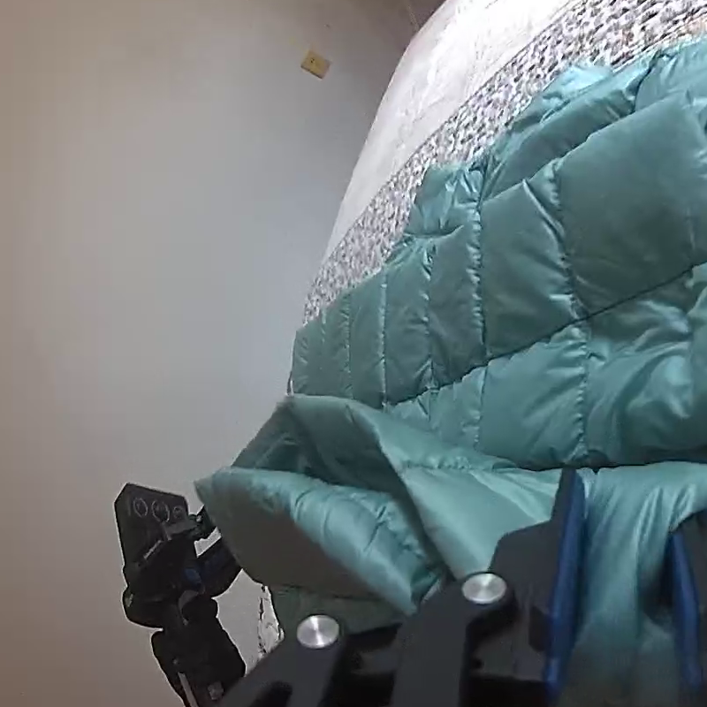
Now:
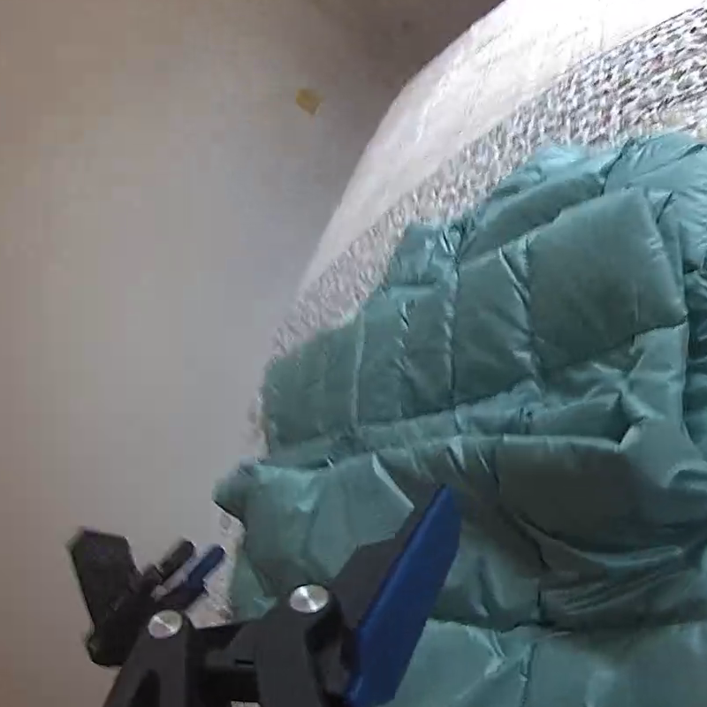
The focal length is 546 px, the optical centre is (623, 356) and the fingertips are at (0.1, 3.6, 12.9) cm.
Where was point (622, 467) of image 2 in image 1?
[688, 424]
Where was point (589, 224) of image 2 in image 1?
[627, 140]
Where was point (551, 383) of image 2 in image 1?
[596, 329]
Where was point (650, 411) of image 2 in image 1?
out of view
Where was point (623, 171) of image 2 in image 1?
[655, 85]
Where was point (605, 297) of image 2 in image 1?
[654, 224]
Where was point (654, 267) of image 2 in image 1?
out of view
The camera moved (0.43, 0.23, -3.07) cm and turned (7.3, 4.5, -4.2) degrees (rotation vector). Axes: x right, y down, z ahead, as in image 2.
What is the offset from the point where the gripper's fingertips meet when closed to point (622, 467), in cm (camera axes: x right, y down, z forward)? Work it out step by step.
Same point in image 1: (688, 424)
Lens distortion: small
With the camera's turn undone = (688, 424) rotated by (-7.3, -4.5, 4.2) degrees = (638, 499)
Shift in y = 499 - 467 = 32 px
Pixels from centre = 499 - 356 = 143 px
Depth = (focal length · move down - pixels from centre · move ahead) / shift = (546 · 0.23 - 143 · (-3.07)) / 32 = (125.58 - (-439.01)) / 32 = 564.59 / 32 = 17.6 cm
Right of the camera = (x - centre x) · depth / focal length = (622 - 623) · 17.6 / 546 = 0.0 cm
Down from the camera = (y - centre y) · depth / focal length = (467 - 356) · 17.6 / 546 = 3.6 cm
From the fingertips = (right, down, depth) - fingertips = (0.0, 3.6, 17.6) - (0.1, 3.6, 12.9) = (-0.1, 0.0, 4.7) cm
Between the fingers? no
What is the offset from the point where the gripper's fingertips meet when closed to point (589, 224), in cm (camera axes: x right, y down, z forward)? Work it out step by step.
Same point in image 1: (627, 140)
Lens distortion: small
With the camera's turn undone = (627, 140) rotated by (-7.3, -4.5, 4.2) degrees = (597, 216)
Shift in x = 597 - 589 = 8 px, too small to triangulate
Depth ≈ 21.3 cm
Right of the camera = (x - centre x) · depth / focal length = (589 - 623) · 21.3 / 546 = -1.3 cm
Down from the camera = (y - centre y) · depth / focal length = (224 - 356) · 21.3 / 546 = -5.1 cm
From the fingertips = (right, down, depth) - fingertips = (-1.3, -5.1, 21.3) - (0.1, 3.6, 12.9) = (-1.4, -8.7, 8.4) cm
Between the fingers? no
